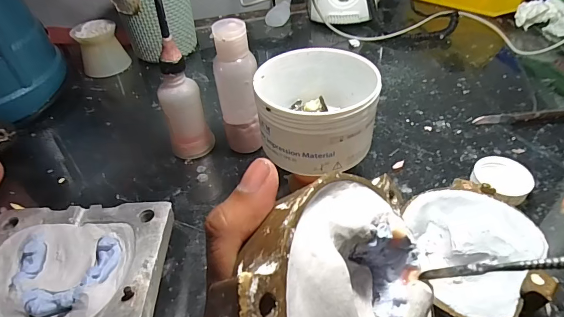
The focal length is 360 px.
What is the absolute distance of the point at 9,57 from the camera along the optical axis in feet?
1.26

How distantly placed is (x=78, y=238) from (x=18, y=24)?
29.3cm

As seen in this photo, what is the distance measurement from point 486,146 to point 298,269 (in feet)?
1.04

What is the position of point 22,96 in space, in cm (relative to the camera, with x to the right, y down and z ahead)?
(-28.1, -6.7, 39.5)

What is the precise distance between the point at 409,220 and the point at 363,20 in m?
0.38

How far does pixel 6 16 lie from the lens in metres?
0.39

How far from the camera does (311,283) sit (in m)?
0.12

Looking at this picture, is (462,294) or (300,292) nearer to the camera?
(300,292)

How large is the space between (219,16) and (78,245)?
474 mm

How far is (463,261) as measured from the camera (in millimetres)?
241

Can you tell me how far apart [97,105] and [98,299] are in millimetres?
348

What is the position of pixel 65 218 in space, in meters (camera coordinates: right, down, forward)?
(-0.157, 0.043, 0.264)

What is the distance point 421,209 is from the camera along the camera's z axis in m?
0.27

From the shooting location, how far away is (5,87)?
1.238 feet

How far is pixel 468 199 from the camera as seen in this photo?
279 mm

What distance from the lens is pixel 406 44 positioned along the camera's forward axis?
516 mm

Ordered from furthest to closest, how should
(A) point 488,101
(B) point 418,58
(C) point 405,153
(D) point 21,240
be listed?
(B) point 418,58, (A) point 488,101, (C) point 405,153, (D) point 21,240

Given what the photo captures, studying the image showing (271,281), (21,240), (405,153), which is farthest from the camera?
(405,153)

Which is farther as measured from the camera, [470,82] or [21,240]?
[470,82]

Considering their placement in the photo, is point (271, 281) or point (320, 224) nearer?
point (271, 281)

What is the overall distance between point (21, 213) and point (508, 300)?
334mm

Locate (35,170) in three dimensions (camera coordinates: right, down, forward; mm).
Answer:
(-274, 13, 405)

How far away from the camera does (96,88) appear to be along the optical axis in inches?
19.65
